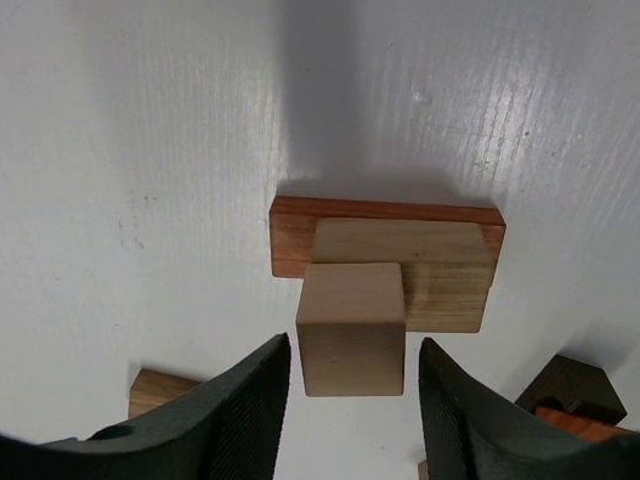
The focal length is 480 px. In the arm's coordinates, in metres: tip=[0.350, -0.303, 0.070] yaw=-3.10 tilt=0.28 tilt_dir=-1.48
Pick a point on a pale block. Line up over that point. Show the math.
Pale block: at (352, 303)
Spot straight below the gripper: (352, 345)
Gap right in the picture ≈ 0.001 m
Gap up in the picture ≈ 0.020 m
Picture right, in the arm's axes = (cos(yaw), sin(yaw)) = (cos(-3.10), sin(-3.10)) = (-0.999, -0.042)
Picture up, in the arm's axes = (-sin(yaw), cos(yaw)) = (0.042, -0.999)
Move = gap right × picture right + gap up × picture up = 0.001 × (-0.999, -0.042) + 0.020 × (0.042, -0.999) = (0.000, -0.020) m
Goal = tip + move = (0.350, -0.303) + (0.000, -0.020) = (0.350, -0.323) m
Length of the move = √(0.000² + (-0.020)²) = 0.02000 m
Lined up to begin with (within 0.02 m)? 0.02000 ≥ 0.02, so no
